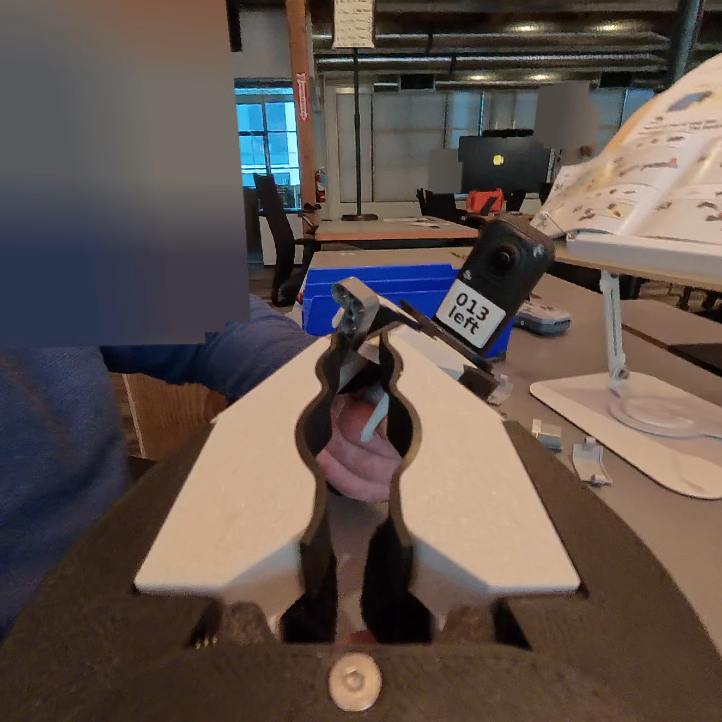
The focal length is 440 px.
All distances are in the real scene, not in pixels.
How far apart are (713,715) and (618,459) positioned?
0.390m

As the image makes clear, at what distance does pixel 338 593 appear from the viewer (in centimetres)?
26.1

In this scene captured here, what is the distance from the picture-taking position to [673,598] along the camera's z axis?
2.39 inches

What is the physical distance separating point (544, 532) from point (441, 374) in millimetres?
48

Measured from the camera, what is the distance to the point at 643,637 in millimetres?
56

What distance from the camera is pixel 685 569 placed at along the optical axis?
0.274 metres

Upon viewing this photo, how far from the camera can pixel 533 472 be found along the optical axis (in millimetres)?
81

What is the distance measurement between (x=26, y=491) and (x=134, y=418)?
2.150 feet

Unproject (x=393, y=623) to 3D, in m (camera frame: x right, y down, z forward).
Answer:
(0.018, 0.146, 0.236)

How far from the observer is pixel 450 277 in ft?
2.543

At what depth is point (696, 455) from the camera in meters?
0.384

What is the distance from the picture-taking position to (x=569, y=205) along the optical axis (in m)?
0.488

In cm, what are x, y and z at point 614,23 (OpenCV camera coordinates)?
(281.0, -370.5, 503.4)
